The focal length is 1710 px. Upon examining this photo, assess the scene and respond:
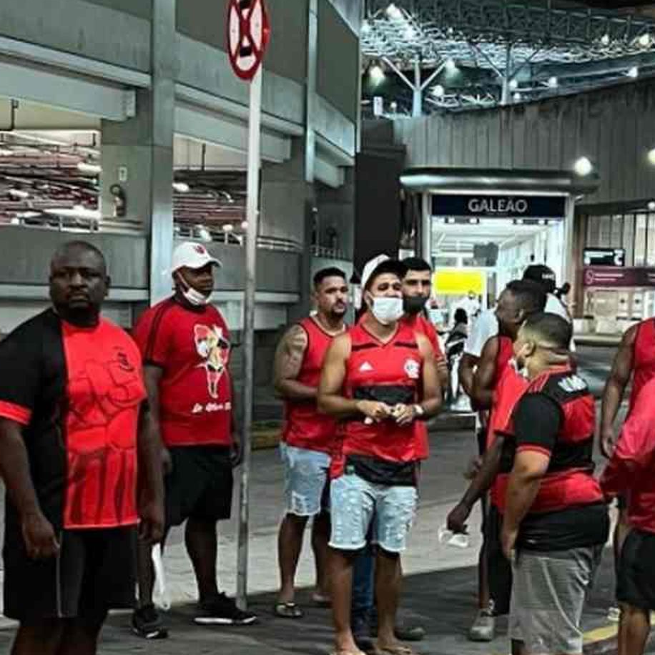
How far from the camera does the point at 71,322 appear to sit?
20.4ft

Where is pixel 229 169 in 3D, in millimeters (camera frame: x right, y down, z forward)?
(-2169, -3479, 37662)

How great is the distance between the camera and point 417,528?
1416 cm

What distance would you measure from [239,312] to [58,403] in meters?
24.5

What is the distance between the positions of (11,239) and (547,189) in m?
11.3

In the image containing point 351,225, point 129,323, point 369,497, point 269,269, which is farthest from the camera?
point 351,225

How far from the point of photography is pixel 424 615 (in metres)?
10.1

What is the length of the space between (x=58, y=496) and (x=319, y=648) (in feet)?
10.1

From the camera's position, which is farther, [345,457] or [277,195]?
[277,195]

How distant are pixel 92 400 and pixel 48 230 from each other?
17.7m

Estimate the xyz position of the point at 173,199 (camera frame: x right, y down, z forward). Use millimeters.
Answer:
(-2677, -2229, 29628)

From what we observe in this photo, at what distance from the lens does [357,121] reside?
1704 inches

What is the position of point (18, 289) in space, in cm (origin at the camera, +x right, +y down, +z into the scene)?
(-414, -51, 2276)

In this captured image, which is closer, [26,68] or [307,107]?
[26,68]

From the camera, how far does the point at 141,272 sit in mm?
25070

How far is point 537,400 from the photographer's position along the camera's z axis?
6896mm

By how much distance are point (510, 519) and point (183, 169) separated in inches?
1216

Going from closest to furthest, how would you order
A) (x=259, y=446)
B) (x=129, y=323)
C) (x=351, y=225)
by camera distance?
(x=259, y=446)
(x=129, y=323)
(x=351, y=225)

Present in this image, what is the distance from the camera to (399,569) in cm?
868

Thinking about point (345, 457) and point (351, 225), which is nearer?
point (345, 457)

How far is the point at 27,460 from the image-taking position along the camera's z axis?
237 inches

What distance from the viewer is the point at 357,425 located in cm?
857

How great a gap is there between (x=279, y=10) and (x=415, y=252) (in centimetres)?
904
